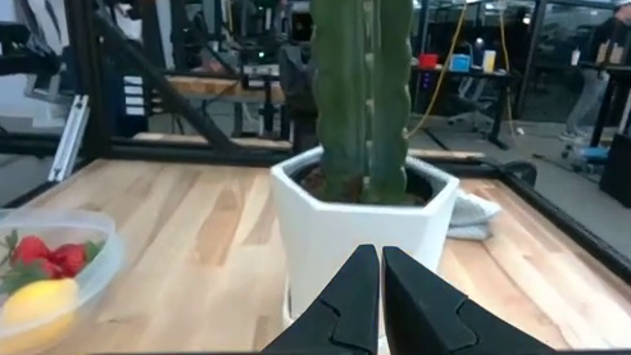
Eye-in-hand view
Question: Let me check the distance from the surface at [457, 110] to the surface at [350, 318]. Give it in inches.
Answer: 187.0

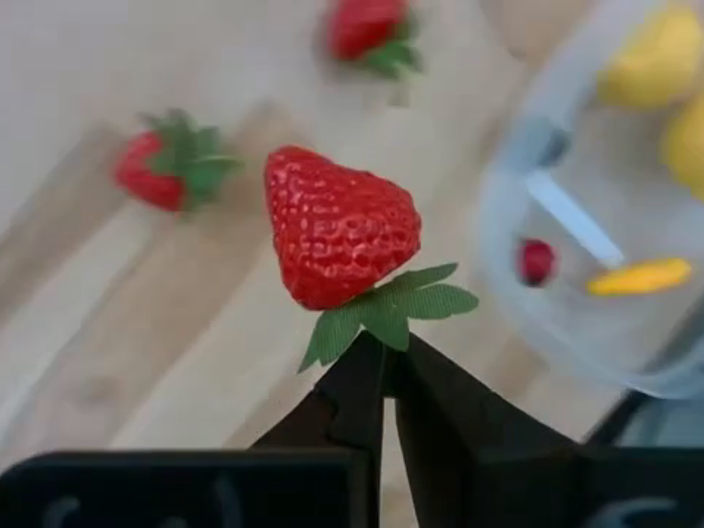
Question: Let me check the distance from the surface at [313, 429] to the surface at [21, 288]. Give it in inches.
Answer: 8.1

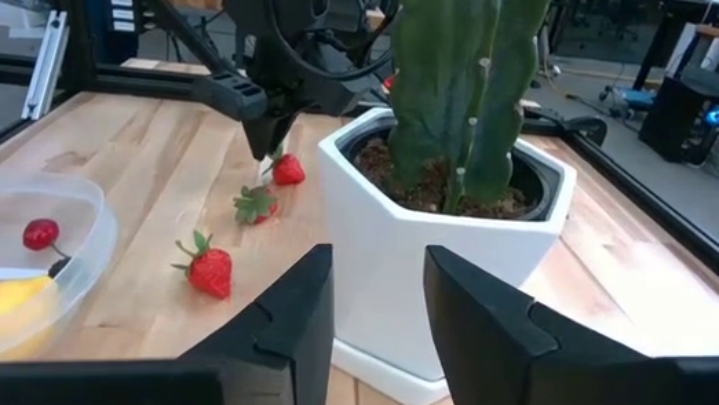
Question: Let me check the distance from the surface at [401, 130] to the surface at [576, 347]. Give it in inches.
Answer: 7.1

